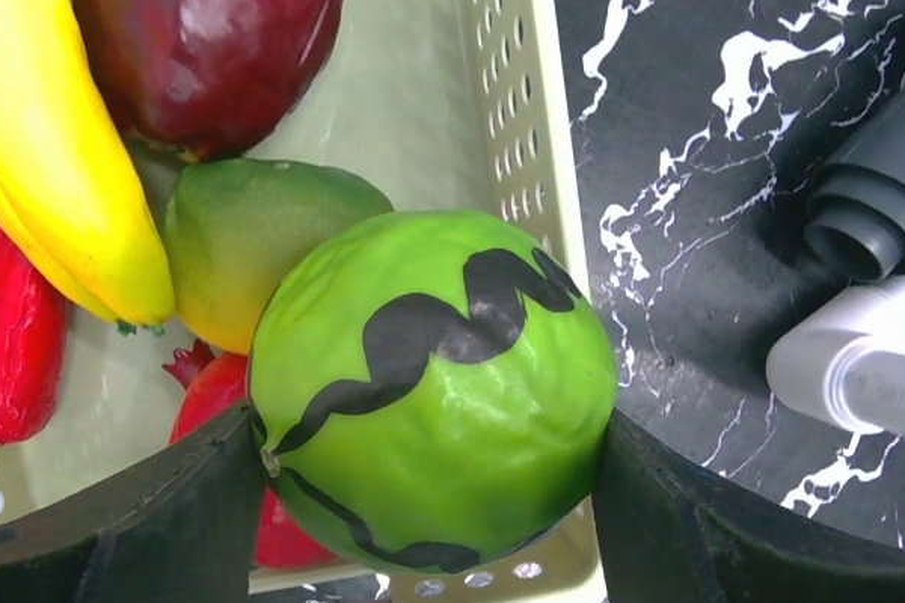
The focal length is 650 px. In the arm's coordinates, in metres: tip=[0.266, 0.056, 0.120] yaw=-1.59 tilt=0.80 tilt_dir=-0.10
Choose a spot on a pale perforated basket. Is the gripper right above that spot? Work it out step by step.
Pale perforated basket: pixel (521, 154)
Spot straight below the gripper: (428, 418)
Gap right in the image ≈ 0.032 m
Gap up in the image ≈ 0.071 m
Image right, in the arm's axes = (cos(yaw), sin(yaw)) = (cos(-1.59), sin(-1.59)) = (-0.019, -1.000)
Image up, in the arm's axes = (-sin(yaw), cos(yaw)) = (1.000, -0.019)
Move = gap right × image right + gap up × image up = 0.032 × (-0.019, -1.000) + 0.071 × (1.000, -0.019) = (0.070, -0.033) m
New position = tip + move = (0.266, 0.056) + (0.070, -0.033) = (0.336, 0.023) m
Distance to move = √(0.070² + (-0.033)²) = 0.077 m
Lined up (within 0.02 m)? 0.077 ≥ 0.02, so no
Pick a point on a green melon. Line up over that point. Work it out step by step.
Green melon: pixel (415, 348)
Spot straight below the gripper: (428, 418)
Gap right in the image ≈ -0.004 m
Gap up in the image ≈ 0.020 m
Image right, in the arm's axes = (cos(yaw), sin(yaw)) = (cos(-1.59), sin(-1.59)) = (-0.019, -1.000)
Image up, in the arm's axes = (-sin(yaw), cos(yaw)) = (1.000, -0.019)
Move = gap right × image right + gap up × image up = -0.004 × (-0.019, -1.000) + 0.020 × (1.000, -0.019) = (0.020, 0.004) m
New position = tip + move = (0.266, 0.056) + (0.020, 0.004) = (0.286, 0.060) m
Distance to move = √(0.020² + 0.004²) = 0.02040 m
Lined up to begin with (within 0.02 m)? 0.02040 ≥ 0.02, so no
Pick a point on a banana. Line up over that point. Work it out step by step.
Banana: pixel (23, 139)
Spot straight below the gripper: (428, 418)
Gap right in the image ≈ -0.097 m
Gap up in the image ≈ 0.066 m
Image right, in the arm's axes = (cos(yaw), sin(yaw)) = (cos(-1.59), sin(-1.59)) = (-0.019, -1.000)
Image up, in the arm's axes = (-sin(yaw), cos(yaw)) = (1.000, -0.019)
Move = gap right × image right + gap up × image up = -0.097 × (-0.019, -1.000) + 0.066 × (1.000, -0.019) = (0.068, 0.096) m
New position = tip + move = (0.266, 0.056) + (0.068, 0.096) = (0.334, 0.152) m
Distance to move = √(0.068² + 0.096²) = 0.118 m
Lined up to begin with (within 0.02 m)? 0.118 ≥ 0.02, so no
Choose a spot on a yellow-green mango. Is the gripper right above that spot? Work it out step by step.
Yellow-green mango: pixel (249, 228)
Spot straight below the gripper: (428, 418)
Gap right in the image ≈ -0.046 m
Gap up in the image ≈ 0.046 m
Image right, in the arm's axes = (cos(yaw), sin(yaw)) = (cos(-1.59), sin(-1.59)) = (-0.019, -1.000)
Image up, in the arm's axes = (-sin(yaw), cos(yaw)) = (1.000, -0.019)
Move = gap right × image right + gap up × image up = -0.046 × (-0.019, -1.000) + 0.046 × (1.000, -0.019) = (0.047, 0.045) m
New position = tip + move = (0.266, 0.056) + (0.047, 0.045) = (0.313, 0.101) m
Distance to move = √(0.047² + 0.045²) = 0.065 m
Lined up (within 0.02 m)? 0.065 ≥ 0.02, so no
